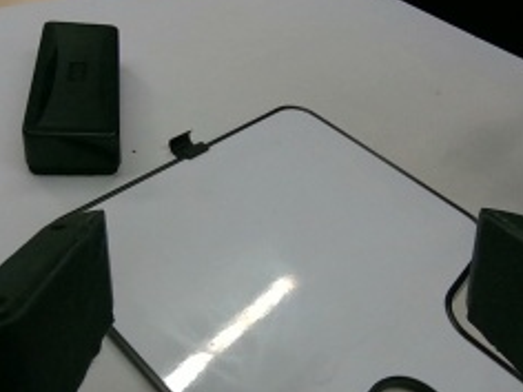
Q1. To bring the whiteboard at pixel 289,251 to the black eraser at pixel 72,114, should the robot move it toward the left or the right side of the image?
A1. Left

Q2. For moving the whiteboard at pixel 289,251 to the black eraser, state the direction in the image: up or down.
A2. Up

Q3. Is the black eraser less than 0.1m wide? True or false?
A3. True

